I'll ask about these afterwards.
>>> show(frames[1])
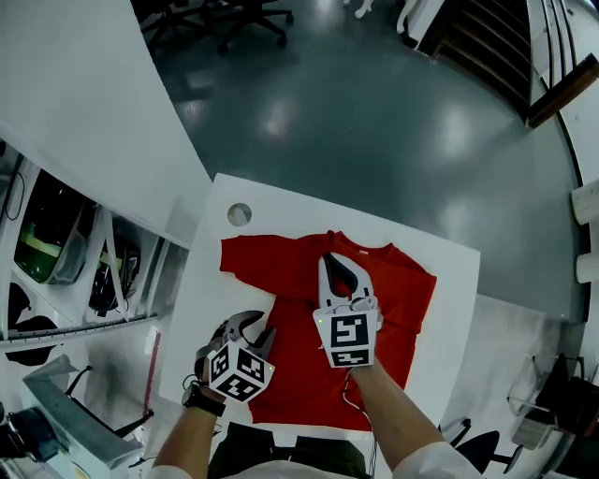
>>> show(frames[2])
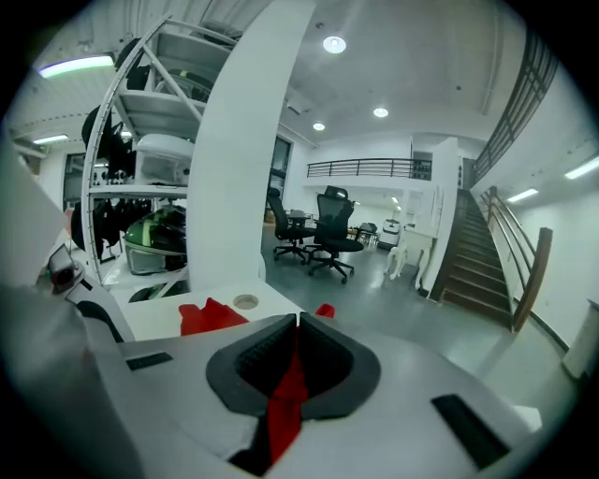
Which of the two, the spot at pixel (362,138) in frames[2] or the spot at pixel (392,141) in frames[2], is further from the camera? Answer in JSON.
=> {"answer": "spot at pixel (362,138) in frames[2]"}
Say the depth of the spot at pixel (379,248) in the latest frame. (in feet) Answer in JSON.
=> {"answer_ft": 14.3}
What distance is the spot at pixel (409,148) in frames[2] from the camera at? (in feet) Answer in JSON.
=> {"answer_ft": 13.4}
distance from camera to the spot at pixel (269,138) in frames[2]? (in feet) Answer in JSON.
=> {"answer_ft": 1.5}
